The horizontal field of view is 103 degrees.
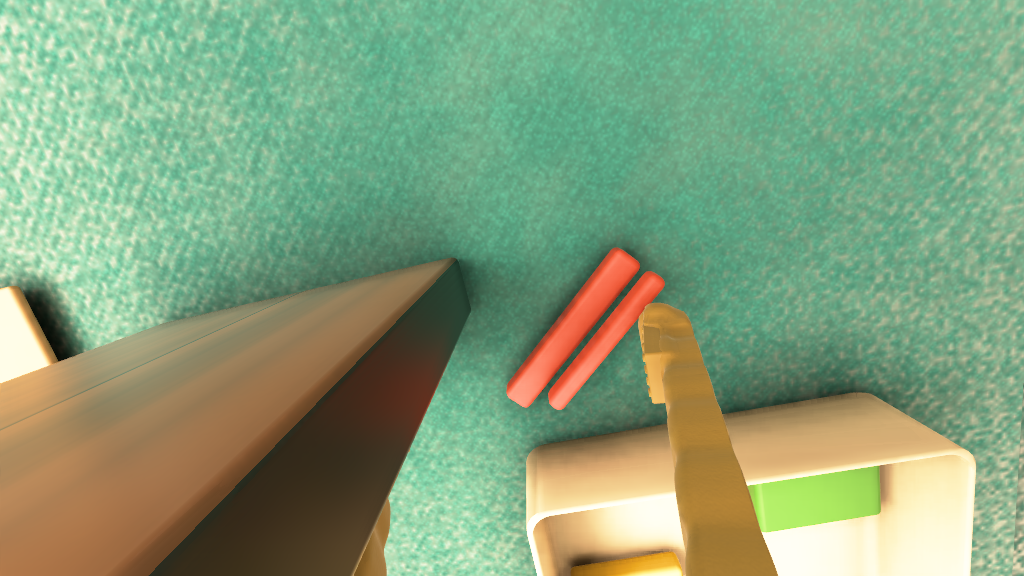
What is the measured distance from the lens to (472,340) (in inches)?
8.14

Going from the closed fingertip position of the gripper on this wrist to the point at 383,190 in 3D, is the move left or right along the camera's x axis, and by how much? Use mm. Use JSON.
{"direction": "left", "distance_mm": 64}

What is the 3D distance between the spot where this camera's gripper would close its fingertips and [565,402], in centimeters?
3.2

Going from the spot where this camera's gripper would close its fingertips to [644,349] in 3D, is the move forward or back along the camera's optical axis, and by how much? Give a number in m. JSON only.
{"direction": "back", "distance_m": 0.039}

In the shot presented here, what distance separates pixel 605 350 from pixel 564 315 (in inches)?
1.05

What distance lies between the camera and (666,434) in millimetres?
202

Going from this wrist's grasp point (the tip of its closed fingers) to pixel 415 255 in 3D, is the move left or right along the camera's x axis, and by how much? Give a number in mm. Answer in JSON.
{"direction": "left", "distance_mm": 51}

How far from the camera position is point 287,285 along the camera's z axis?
203 millimetres

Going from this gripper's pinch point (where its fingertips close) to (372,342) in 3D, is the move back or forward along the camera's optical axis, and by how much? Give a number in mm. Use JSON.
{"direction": "back", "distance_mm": 82}

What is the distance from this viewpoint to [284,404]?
63 mm

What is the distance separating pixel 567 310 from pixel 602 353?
0.03m

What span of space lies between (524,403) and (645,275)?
0.276 ft

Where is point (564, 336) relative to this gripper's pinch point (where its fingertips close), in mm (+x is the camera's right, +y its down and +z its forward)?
(20, -7, 20)

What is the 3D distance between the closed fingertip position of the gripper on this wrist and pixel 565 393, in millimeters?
28

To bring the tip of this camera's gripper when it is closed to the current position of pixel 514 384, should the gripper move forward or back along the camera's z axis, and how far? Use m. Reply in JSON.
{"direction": "forward", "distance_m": 0.028}

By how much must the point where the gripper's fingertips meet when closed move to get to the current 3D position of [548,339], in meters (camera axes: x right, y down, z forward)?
(0.013, -0.005, 0.022)

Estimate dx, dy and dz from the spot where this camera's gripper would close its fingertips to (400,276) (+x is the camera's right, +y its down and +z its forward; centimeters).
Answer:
(-5.2, -3.5, 0.2)

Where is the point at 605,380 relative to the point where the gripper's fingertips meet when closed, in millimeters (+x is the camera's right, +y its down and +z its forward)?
(44, 18, 39)

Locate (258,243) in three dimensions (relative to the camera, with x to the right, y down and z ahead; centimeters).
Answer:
(-12.4, -2.2, 19.8)

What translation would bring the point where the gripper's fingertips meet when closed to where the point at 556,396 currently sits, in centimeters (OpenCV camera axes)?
(1.6, 1.9, 1.2)
